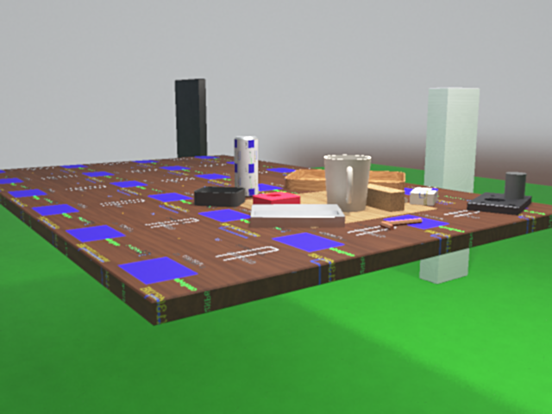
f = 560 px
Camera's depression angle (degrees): 11°
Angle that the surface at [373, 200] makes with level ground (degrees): 90°
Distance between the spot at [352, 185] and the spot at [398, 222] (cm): 12 centimetres
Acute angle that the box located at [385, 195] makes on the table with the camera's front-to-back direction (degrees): 28°
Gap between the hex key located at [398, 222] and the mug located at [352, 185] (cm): 10 centimetres
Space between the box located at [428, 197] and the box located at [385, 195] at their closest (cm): 5 centimetres
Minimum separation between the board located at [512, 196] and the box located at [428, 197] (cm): 7 centimetres
